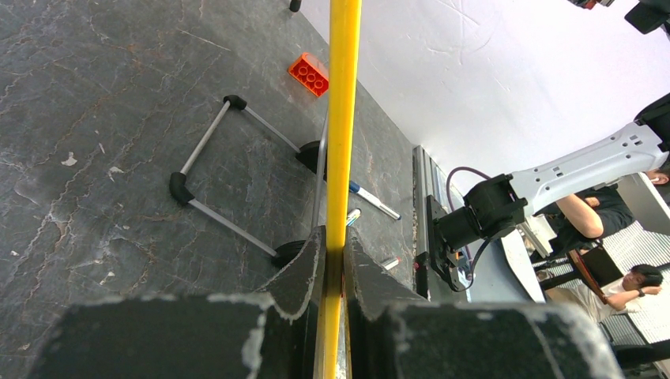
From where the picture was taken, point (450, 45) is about 71.0 cm away.
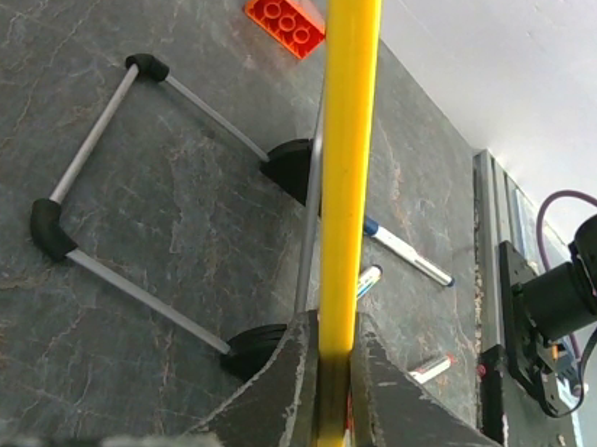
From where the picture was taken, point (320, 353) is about 11.2 cm away.
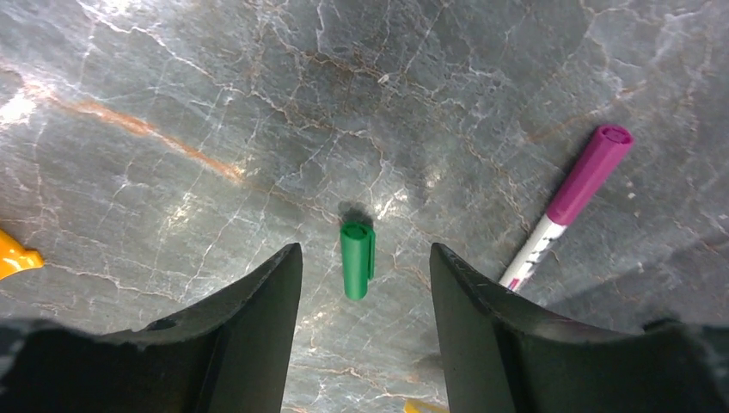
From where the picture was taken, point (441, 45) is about 11.3 cm away.
